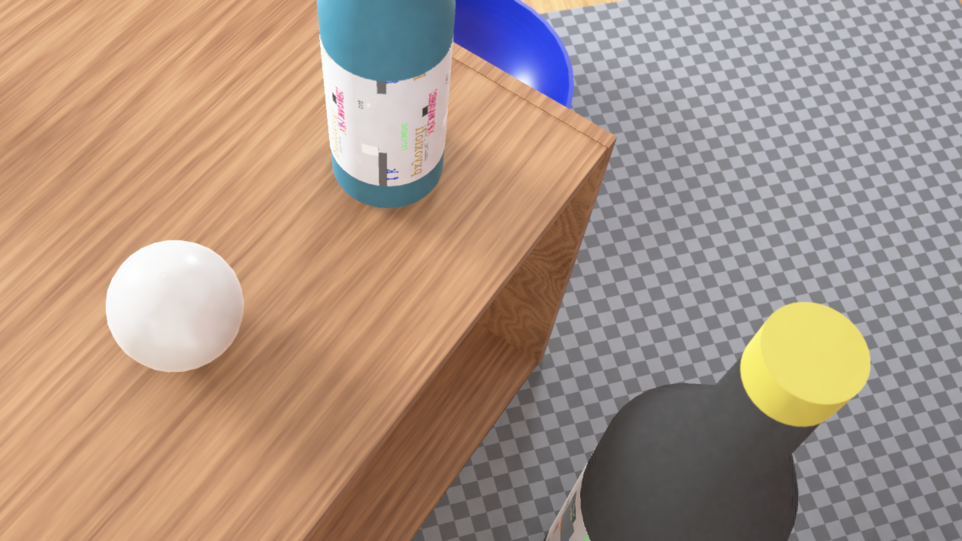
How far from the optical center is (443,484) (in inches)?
21.01

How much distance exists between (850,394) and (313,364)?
173mm

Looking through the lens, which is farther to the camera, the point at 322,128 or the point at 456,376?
the point at 456,376

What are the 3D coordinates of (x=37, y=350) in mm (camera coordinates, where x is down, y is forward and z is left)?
(27, 327, 150)

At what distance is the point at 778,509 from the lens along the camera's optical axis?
1.078 ft

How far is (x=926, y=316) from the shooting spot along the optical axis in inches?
24.33

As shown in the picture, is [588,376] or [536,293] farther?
[588,376]

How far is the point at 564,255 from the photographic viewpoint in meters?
0.467

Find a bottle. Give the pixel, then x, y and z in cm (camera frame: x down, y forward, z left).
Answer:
(720, 441), at (5.2, 29.7, -7.3)

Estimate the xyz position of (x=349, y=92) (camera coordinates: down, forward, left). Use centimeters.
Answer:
(-5.7, 31.1, 4.2)

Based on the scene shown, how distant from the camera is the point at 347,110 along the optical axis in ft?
1.049

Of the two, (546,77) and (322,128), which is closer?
(322,128)

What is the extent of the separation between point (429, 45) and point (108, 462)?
0.549ft

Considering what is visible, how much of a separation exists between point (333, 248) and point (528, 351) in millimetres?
237

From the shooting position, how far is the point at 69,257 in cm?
34.5

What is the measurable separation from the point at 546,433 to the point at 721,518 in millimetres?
244

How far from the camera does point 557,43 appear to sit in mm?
637

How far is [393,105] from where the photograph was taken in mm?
312
